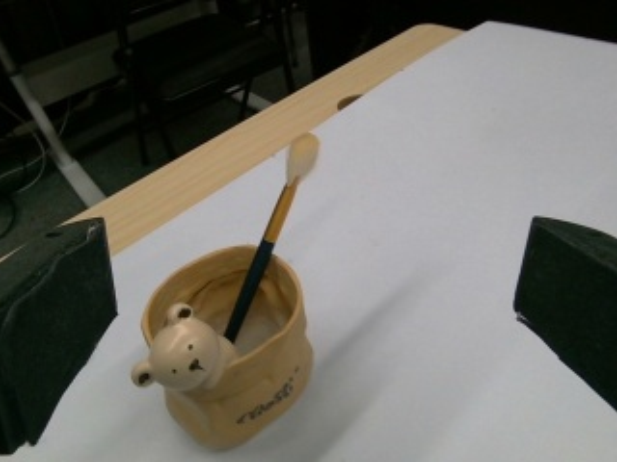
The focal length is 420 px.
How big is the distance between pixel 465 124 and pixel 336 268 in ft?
0.733

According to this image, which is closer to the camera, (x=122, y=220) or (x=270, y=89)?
(x=122, y=220)

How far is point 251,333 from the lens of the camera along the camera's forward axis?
0.242 metres

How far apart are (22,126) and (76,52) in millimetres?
408

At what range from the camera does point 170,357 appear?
15.2cm

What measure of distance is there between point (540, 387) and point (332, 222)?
0.174 meters

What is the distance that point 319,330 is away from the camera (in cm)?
26.7

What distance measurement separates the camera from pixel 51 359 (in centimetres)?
6.8

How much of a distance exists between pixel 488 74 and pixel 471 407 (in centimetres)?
39.5

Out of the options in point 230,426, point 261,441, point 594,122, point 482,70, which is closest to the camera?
point 230,426

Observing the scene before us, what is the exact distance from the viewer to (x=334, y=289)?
11.33 inches

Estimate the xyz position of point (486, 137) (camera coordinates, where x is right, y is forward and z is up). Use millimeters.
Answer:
(167, 402, 88)

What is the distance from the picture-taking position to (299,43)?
1839 millimetres

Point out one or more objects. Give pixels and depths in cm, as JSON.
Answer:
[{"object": "bear cup", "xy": [228, 370], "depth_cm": 17.1}]

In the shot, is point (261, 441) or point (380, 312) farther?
point (380, 312)

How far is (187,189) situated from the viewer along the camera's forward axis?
405mm

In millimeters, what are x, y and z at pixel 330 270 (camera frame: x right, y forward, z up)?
(15, 300, -28)

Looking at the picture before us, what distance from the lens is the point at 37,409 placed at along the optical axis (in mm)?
64
